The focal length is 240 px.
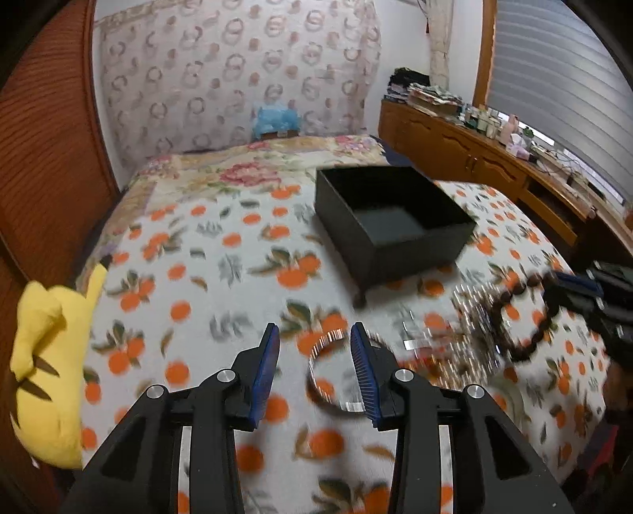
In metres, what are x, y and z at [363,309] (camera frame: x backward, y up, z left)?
(-0.200, -0.034, -0.040)

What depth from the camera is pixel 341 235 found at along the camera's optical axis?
8.86 inches

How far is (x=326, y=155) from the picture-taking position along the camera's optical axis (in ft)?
3.82

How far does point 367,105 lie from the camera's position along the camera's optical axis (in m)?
1.84

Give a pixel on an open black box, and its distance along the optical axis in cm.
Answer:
(392, 229), 27.4 cm

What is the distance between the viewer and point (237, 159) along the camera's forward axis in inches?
43.84

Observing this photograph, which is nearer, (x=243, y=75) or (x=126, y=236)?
(x=126, y=236)

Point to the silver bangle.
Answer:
[328, 375]

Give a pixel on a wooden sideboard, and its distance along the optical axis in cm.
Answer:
[495, 166], 104.1 cm

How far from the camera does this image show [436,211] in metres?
0.25

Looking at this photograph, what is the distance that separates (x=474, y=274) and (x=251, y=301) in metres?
0.24

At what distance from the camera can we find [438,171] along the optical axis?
4.887 feet

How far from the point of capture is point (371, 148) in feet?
4.18

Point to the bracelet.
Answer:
[518,316]

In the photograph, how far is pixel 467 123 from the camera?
1.30 metres

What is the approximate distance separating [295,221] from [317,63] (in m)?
2.00

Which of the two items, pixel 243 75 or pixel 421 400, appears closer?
pixel 421 400

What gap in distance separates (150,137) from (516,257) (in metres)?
2.27

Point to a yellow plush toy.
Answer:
(48, 356)

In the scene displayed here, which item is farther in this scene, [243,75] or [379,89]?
[379,89]

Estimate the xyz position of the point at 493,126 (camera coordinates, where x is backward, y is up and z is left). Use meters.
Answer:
(-1.132, 0.996, -1.238)

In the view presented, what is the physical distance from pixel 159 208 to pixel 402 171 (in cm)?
84.3
